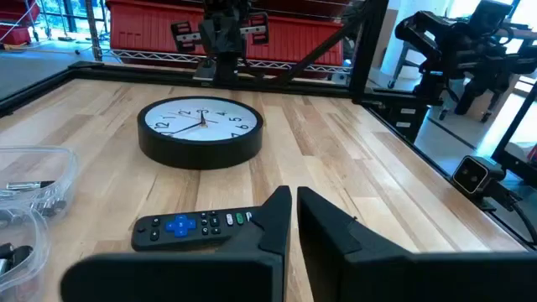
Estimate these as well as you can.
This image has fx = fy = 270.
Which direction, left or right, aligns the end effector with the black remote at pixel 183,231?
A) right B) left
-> B
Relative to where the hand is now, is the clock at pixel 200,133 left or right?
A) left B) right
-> A
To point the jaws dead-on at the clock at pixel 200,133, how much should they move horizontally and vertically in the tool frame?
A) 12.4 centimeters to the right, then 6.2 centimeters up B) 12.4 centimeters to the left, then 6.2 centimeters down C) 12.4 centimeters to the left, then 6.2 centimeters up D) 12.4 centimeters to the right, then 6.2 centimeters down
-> B
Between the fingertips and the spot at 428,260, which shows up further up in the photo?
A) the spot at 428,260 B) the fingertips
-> B
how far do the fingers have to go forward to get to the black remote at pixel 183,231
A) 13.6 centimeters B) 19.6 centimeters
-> A
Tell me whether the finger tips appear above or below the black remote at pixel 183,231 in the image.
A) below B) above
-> B
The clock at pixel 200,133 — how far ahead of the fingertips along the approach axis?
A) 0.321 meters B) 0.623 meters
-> A
